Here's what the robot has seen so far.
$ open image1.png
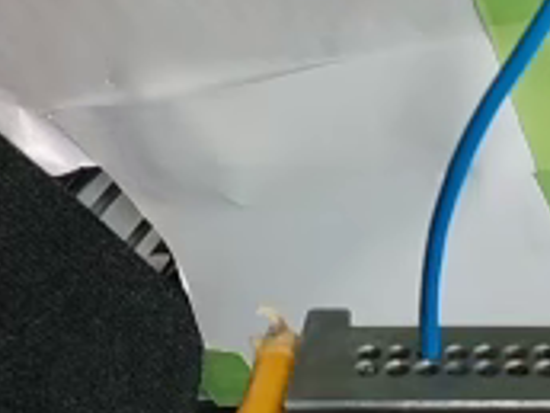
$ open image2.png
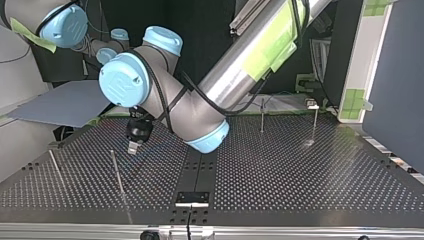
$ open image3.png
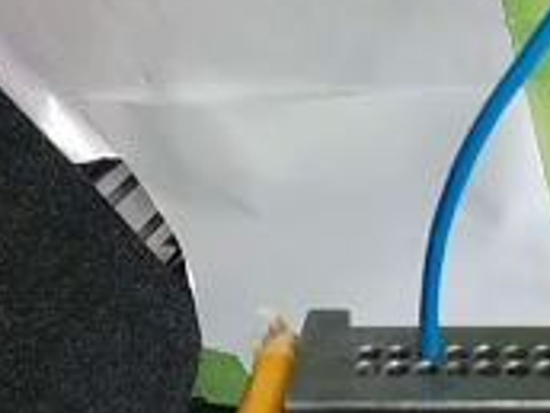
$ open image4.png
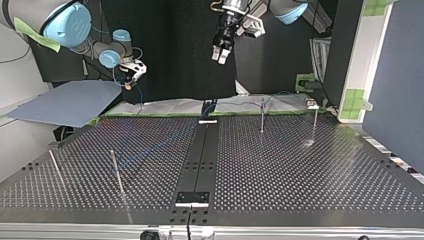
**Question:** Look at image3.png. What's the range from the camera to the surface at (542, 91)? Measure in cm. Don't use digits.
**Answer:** Thirty-five centimetres

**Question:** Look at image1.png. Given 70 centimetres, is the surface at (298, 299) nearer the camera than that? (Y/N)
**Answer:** Y

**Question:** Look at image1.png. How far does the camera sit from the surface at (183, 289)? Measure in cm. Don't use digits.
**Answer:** Fifty-nine centimetres

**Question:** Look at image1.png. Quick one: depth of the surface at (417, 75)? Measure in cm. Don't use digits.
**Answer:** Thirty-eight centimetres

